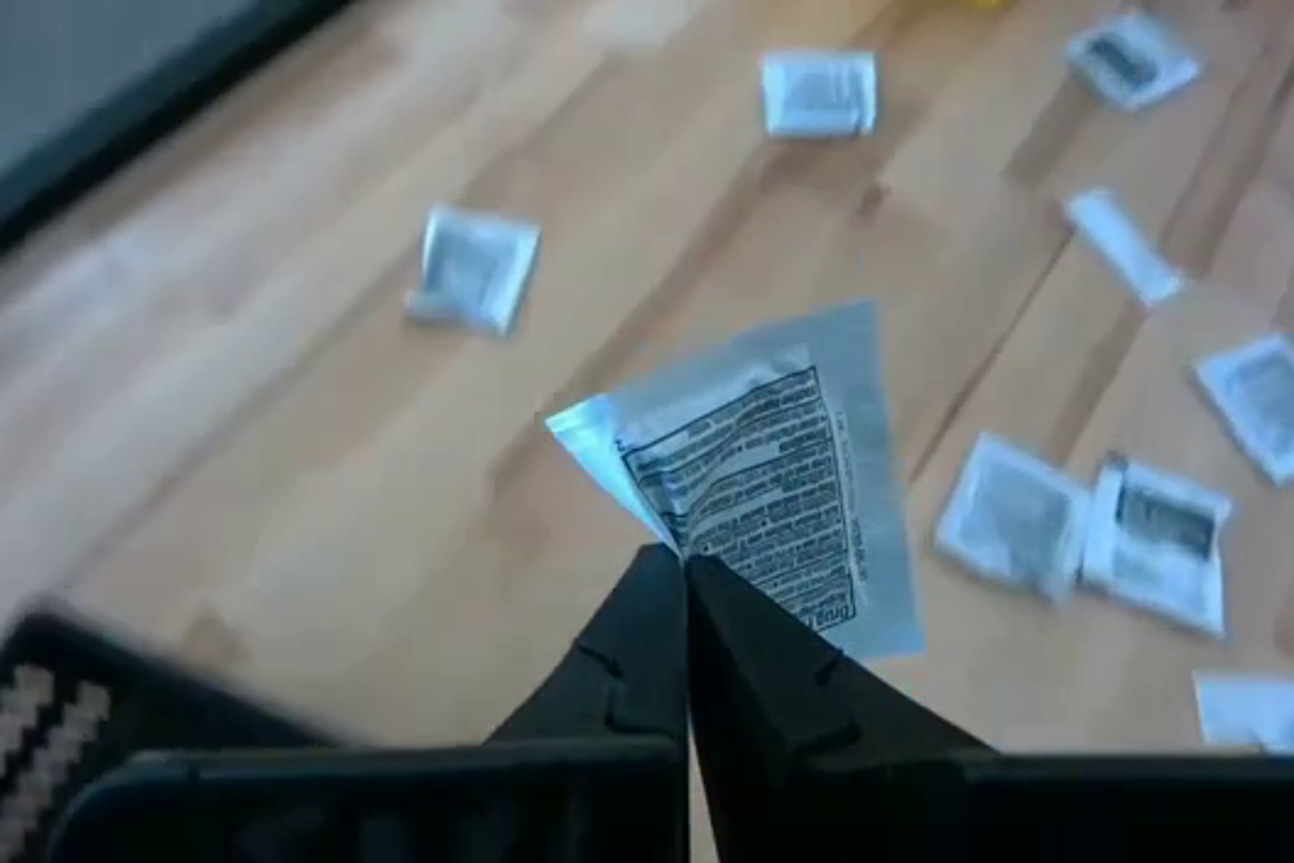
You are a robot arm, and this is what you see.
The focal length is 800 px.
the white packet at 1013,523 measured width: 50 mm.
